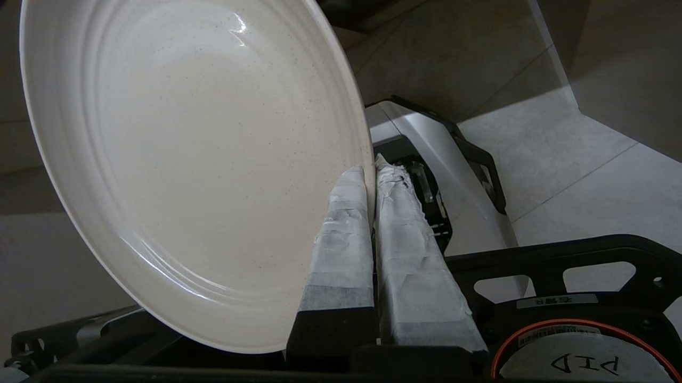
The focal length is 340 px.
Operator: I'm trying to figure out if the surface at column 440, row 74 or the surface at column 392, row 114 is closer to the camera. Which? Use a full sentence.
Robot: From the camera's viewpoint, the closer of the surface at column 440, row 74 and the surface at column 392, row 114 is the surface at column 392, row 114.
Operator: How far does the surface at column 664, row 19 lie from the point of view of this shot? Use a full sentence.
Robot: Looking through the camera, the surface at column 664, row 19 is about 33.2 cm away.
Operator: depth from camera for the surface at column 564, row 85
Use a full sentence.
Robot: From where the picture was taken, the surface at column 564, row 85 is about 84.9 cm away.
Operator: distance from camera to the surface at column 570, row 81? Use a full sentence.
Robot: Seen from the camera, the surface at column 570, row 81 lies at a depth of 78.9 cm.
